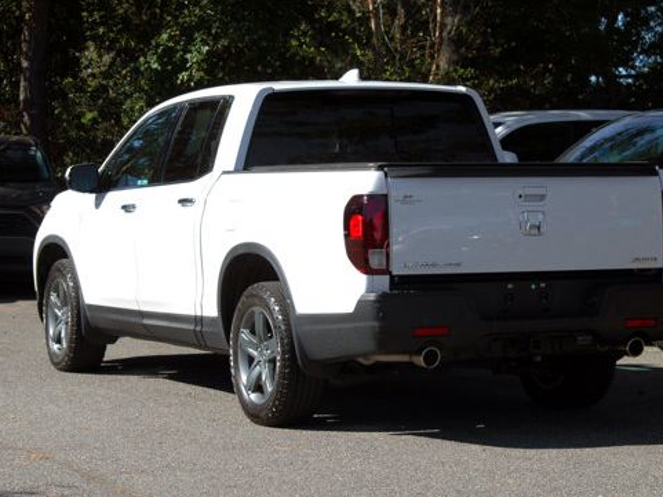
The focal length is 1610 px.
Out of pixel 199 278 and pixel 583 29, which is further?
pixel 583 29

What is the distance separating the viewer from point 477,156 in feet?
32.5

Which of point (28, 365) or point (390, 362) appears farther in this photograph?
point (28, 365)

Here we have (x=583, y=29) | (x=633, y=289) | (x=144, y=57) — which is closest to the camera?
(x=633, y=289)

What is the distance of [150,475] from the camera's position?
293 inches

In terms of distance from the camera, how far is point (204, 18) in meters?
27.8

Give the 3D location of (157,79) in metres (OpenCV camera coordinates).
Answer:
(-3.12, -3.05, 28.98)

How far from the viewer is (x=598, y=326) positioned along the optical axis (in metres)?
8.50

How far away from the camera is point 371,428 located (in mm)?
8929

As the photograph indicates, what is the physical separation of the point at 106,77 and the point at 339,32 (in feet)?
17.3

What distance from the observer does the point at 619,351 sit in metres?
8.78

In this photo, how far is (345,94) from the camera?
9.69 m

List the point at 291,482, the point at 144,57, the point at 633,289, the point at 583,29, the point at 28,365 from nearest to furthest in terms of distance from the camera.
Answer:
the point at 291,482 → the point at 633,289 → the point at 28,365 → the point at 144,57 → the point at 583,29

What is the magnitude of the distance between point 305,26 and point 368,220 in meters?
22.2

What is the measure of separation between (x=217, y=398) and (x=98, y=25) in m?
22.6

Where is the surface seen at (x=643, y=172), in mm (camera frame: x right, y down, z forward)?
(1683, -410, 8725)

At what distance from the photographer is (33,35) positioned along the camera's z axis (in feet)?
88.8

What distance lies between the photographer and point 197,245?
947cm

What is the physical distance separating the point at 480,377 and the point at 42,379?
9.84 ft

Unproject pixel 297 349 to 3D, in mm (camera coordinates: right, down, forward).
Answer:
(-180, 526, 8444)

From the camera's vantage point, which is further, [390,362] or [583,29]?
[583,29]

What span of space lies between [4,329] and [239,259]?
5.62 m

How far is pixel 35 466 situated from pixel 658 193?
3598 millimetres
